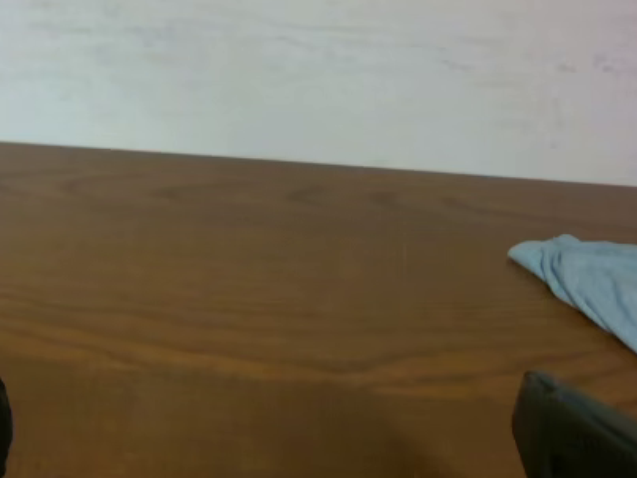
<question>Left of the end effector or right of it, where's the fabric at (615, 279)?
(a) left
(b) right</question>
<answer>b</answer>
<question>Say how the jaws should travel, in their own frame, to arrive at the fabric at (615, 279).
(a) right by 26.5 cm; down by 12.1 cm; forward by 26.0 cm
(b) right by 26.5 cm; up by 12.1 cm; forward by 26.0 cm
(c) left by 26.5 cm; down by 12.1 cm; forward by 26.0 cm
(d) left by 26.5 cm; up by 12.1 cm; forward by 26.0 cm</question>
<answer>a</answer>
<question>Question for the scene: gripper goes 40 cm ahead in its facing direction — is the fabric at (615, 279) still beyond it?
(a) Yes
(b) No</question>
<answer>b</answer>
